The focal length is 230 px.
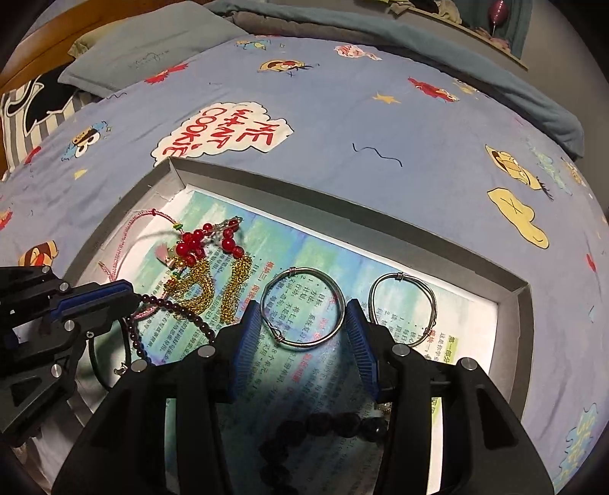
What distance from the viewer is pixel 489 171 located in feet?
0.71

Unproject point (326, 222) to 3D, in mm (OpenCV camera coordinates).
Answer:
(16, -17, 148)

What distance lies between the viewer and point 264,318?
12.4cm

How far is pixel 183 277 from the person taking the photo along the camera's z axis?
141 mm

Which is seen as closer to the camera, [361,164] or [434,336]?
[434,336]

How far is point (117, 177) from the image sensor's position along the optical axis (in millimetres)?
199

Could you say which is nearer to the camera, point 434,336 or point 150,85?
point 434,336

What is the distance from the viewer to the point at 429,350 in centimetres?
11.3

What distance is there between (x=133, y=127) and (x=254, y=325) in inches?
14.13

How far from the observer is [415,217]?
0.17m

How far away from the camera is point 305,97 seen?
290mm

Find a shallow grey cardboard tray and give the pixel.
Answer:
[342, 198]

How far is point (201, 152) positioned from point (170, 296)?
0.498 ft

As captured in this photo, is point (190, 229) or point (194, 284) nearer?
point (194, 284)

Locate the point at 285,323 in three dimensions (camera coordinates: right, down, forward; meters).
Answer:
(-0.009, 0.041, 0.127)

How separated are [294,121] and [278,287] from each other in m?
0.20

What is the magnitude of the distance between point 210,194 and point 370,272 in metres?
0.14

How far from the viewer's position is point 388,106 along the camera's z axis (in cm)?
29.1
